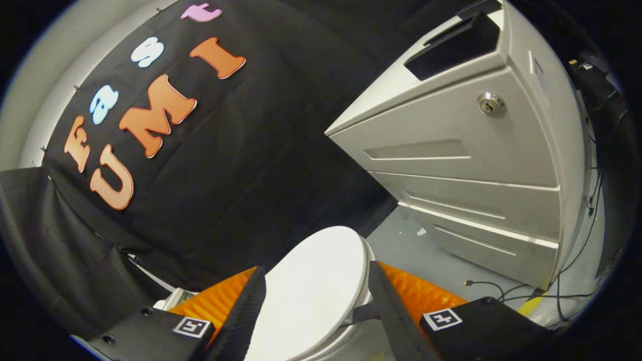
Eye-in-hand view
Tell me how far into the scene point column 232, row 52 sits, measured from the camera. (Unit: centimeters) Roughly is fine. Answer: 63 cm
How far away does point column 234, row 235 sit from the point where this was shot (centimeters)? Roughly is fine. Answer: 74 cm
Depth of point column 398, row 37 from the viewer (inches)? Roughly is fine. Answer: 27 in
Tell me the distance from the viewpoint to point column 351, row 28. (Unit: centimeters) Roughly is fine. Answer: 66 cm
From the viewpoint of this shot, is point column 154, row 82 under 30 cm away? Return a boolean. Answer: false
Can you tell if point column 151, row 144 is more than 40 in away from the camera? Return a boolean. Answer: false
